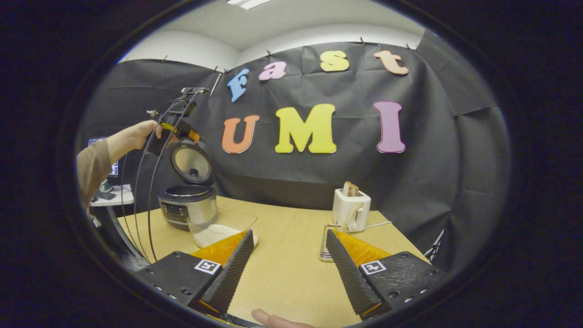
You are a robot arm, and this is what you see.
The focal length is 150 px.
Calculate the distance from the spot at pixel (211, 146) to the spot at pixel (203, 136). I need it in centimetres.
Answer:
12.9 centimetres or so.
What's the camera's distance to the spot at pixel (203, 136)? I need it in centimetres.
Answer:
Depth: 101.5 centimetres.
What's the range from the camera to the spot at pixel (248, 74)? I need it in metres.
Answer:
0.902 metres or so.
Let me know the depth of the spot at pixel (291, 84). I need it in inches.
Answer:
Its depth is about 31.4 inches.
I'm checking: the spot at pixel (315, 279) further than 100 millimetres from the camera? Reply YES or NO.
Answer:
YES
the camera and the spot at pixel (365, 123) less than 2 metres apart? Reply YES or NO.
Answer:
YES
